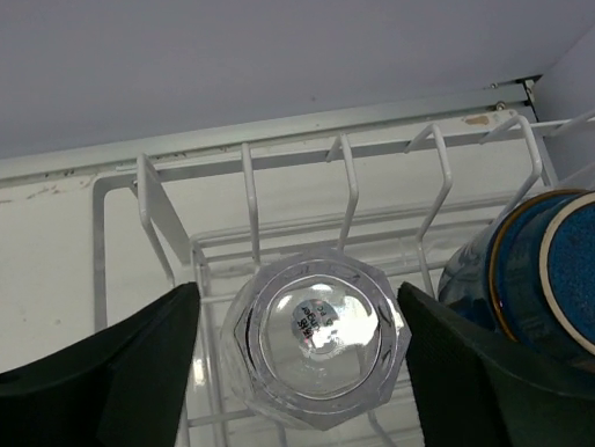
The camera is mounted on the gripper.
- Find the distance between pixel (16, 331) and the camera. (in centimetres) Just the number.
= 39.1
- Along the viewing direction, how far away is pixel (226, 440)? (in centimetres) Just the number.
= 37.9
- In this picture, how far from the camera is pixel (152, 27)? (in centimetres) Just the number.
= 32.7
- Quick check: how far is pixel (115, 232) from pixel (16, 331)? (in centimetres) Just the number.
= 11.7
- How much larger is the depth of pixel (558, 63) than that of pixel (115, 232)? (in centimetres) Just the number.
= 6.4
- I'd like to know how much farther pixel (124, 138) is than pixel (388, 14) from where the camera is. (in centimetres) Just the number.
= 8.7
- Tell me how far it is between pixel (226, 440) and pixel (124, 138). (in centimetres) Just the number.
= 29.9
- What's the as-the-crow-flies distance from pixel (558, 63) to pixel (388, 14)? (in centimetres) Just the number.
= 24.3
